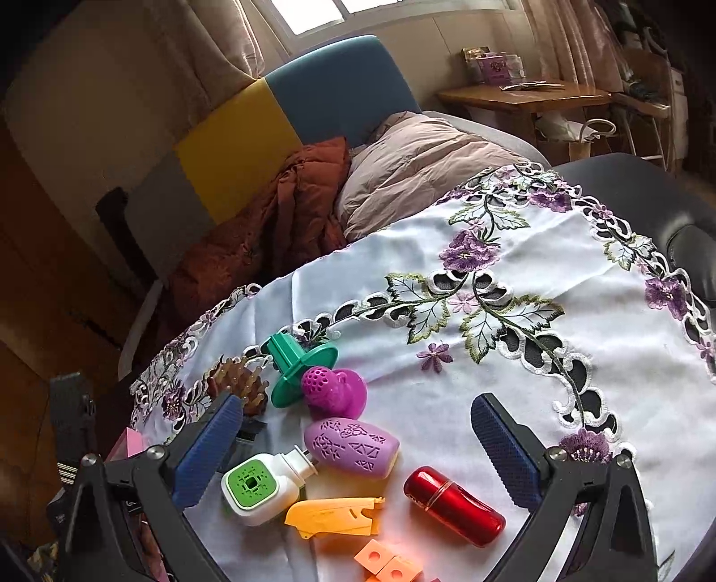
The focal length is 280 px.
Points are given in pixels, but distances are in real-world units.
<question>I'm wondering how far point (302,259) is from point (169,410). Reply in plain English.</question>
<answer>Best guess: 37.6 centimetres.</answer>
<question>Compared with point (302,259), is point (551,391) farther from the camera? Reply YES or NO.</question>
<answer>NO.</answer>
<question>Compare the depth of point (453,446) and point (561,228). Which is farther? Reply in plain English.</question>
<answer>Point (561,228) lies farther out.</answer>
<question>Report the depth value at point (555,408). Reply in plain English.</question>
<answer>Approximately 14.8 centimetres.</answer>
